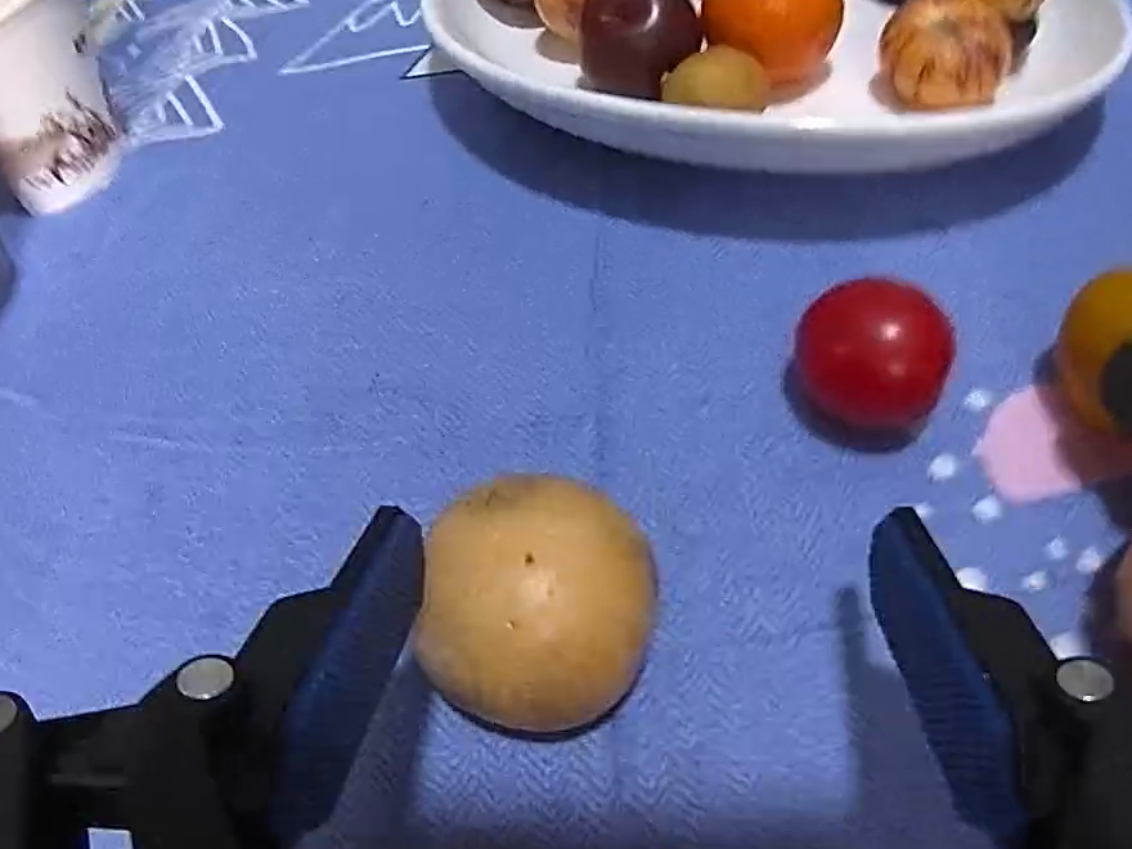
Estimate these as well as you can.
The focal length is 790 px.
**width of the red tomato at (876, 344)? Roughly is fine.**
3 centimeters

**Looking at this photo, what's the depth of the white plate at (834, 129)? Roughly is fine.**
17 centimeters

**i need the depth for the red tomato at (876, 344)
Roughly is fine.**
15 centimeters

